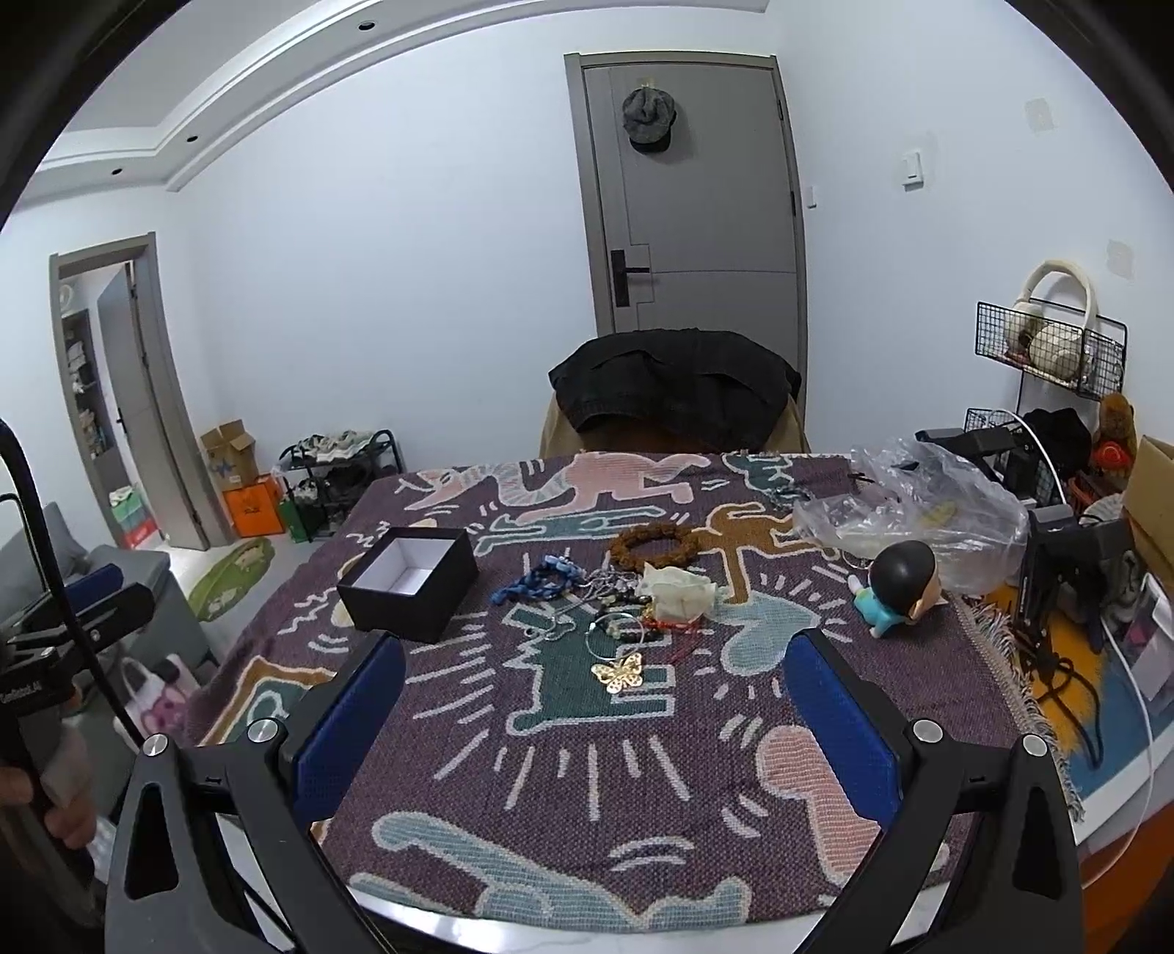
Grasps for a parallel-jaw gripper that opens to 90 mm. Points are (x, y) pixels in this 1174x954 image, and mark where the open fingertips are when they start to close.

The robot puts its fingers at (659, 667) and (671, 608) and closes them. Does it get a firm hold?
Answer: No

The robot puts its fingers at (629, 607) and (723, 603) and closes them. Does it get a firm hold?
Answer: Yes

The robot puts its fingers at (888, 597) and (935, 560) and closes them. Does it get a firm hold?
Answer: No

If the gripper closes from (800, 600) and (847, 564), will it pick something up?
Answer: No

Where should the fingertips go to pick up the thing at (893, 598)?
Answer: [[869, 560], [940, 607]]

